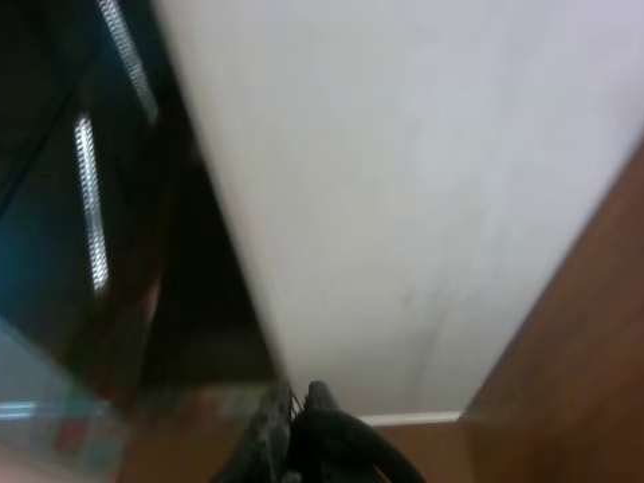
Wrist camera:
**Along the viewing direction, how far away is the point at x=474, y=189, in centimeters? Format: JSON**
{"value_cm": 43.3}

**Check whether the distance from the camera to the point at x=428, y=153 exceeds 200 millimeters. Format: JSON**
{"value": true}

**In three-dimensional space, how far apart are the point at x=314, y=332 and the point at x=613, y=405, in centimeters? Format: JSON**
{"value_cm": 36.7}

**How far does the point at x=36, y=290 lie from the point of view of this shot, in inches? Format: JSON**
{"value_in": 30.7}

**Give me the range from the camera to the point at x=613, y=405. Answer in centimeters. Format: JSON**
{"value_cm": 44.1}

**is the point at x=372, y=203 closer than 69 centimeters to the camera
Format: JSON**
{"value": true}

